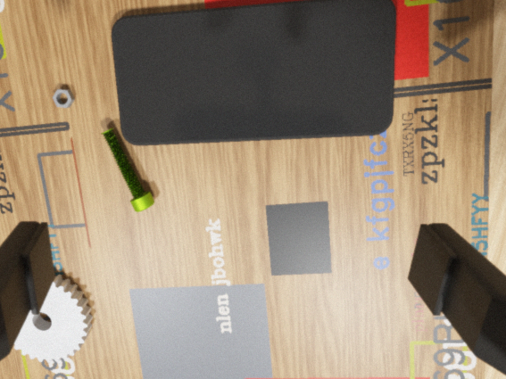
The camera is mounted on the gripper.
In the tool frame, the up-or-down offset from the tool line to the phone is 24 mm up.
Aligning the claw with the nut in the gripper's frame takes 85 mm to the left and 6 mm up.
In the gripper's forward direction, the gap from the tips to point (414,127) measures 114 mm.
